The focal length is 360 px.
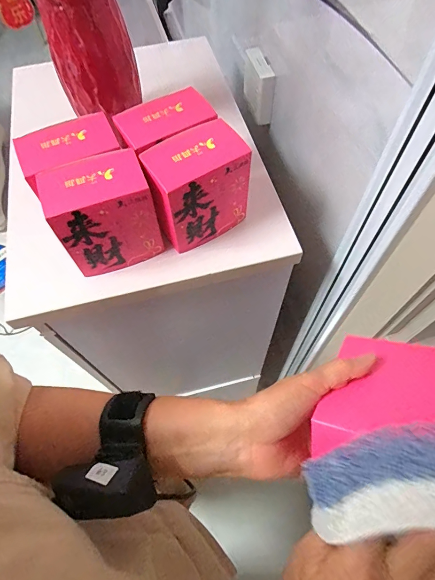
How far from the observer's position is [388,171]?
36.2 centimetres

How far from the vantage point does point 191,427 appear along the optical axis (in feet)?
0.860

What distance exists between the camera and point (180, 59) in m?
0.691

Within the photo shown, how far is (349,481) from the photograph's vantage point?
0.705ft

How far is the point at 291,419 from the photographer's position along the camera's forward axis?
25.4cm

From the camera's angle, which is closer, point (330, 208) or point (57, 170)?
point (57, 170)

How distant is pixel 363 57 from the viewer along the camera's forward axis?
37.2 cm

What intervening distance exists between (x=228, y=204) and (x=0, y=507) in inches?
13.51

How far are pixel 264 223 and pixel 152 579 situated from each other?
1.237ft

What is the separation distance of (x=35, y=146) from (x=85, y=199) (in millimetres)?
98

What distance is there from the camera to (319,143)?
52.1 cm

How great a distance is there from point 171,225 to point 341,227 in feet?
0.757

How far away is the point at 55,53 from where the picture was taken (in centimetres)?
44.1

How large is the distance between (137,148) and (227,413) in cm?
28.2

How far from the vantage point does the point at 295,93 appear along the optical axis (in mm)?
563

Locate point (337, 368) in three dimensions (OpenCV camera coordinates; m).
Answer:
(0.090, 0.059, 0.271)

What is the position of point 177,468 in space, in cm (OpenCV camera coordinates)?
(-2.8, 12.7, 25.9)

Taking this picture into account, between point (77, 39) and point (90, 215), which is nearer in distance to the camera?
point (90, 215)

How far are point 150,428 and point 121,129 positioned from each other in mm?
316

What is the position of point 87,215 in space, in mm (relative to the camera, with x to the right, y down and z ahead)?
(-128, -74, 358)

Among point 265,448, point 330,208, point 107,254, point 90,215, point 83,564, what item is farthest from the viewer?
point 330,208

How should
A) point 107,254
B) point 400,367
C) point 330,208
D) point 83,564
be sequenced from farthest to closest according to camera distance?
point 330,208 → point 107,254 → point 400,367 → point 83,564

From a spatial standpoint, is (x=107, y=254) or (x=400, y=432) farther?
(x=107, y=254)
